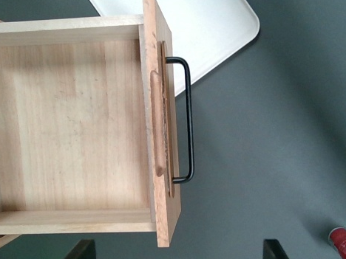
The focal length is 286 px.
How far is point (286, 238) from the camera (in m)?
0.66
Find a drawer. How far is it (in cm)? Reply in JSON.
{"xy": [65, 125], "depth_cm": 45.3}
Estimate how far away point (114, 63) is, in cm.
43.7
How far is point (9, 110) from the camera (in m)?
0.46
